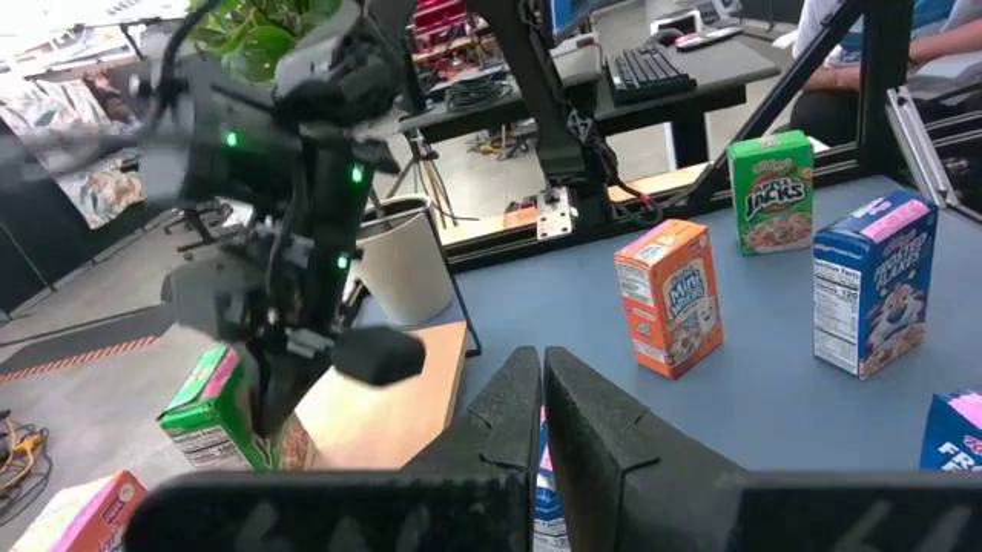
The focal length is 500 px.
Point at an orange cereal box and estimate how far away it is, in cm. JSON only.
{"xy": [666, 275], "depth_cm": 39.7}
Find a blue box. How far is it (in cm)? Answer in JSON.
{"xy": [875, 247], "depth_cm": 33.0}
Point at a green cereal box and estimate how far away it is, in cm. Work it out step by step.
Position in the image: (772, 160)
Edge pixels: (768, 137), (782, 250)
Size in the image = √((782 − 768)² + (250 − 137)²) = 114 px
Real size ≈ 12.5 cm
Distance = focal length × real size / size in the image = 500 × 12.5 / 114 = 54.8 cm
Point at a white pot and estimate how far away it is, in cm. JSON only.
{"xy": [401, 269], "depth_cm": 59.3}
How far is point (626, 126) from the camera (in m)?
1.013
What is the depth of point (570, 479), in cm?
8.0
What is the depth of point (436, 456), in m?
0.061
